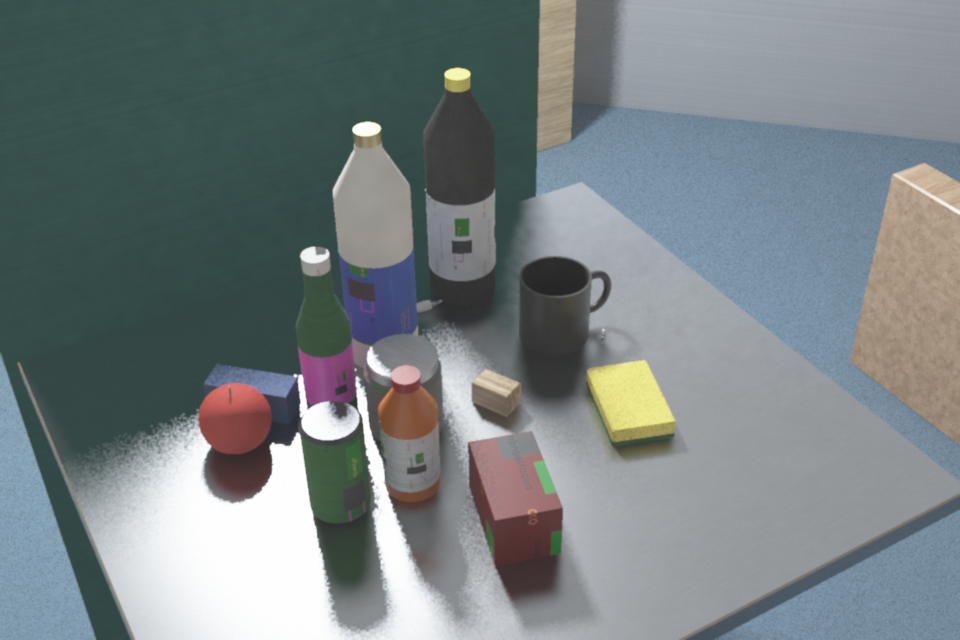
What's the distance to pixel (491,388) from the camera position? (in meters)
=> Close to 1.38 meters.
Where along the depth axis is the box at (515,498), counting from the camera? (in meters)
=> Roughly 1.19 meters.
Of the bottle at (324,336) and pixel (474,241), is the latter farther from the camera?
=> Yes.
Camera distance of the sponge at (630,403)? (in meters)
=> It's about 1.37 meters away.
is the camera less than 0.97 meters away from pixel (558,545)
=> No.
